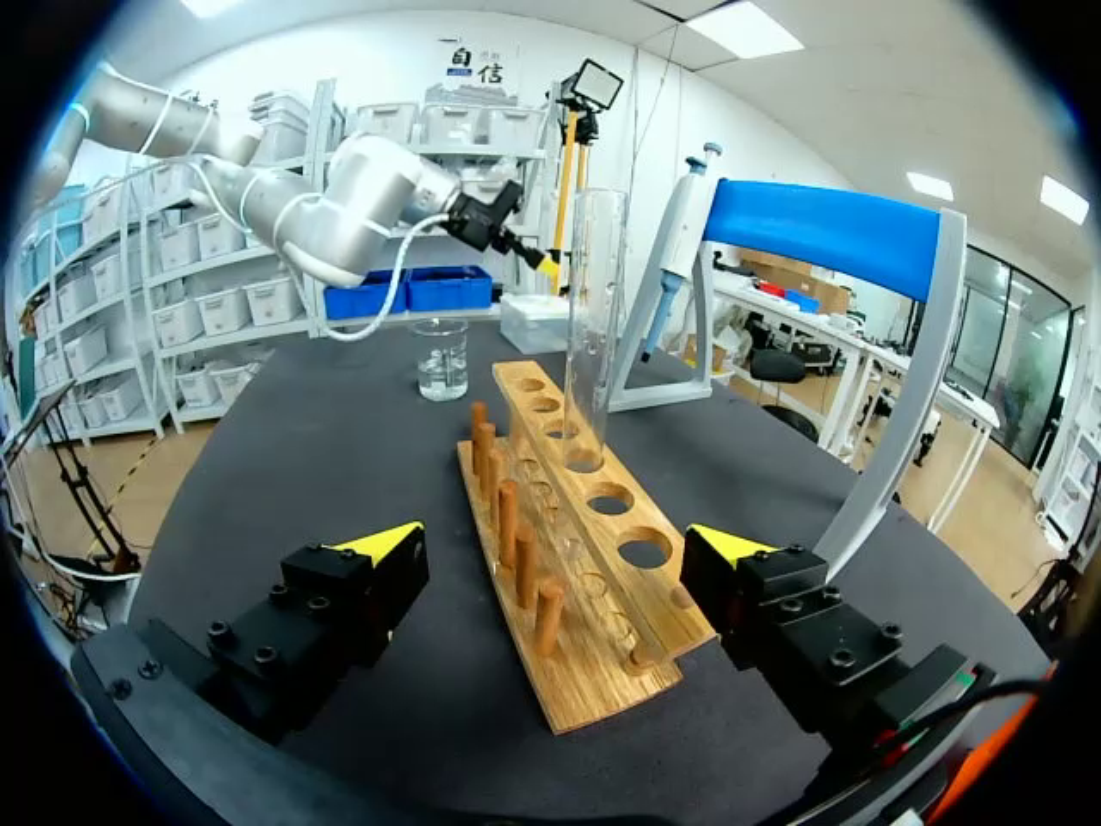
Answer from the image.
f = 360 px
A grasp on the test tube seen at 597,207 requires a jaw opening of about 2.0 centimeters.
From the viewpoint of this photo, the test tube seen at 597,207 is 12.2 centimeters away.
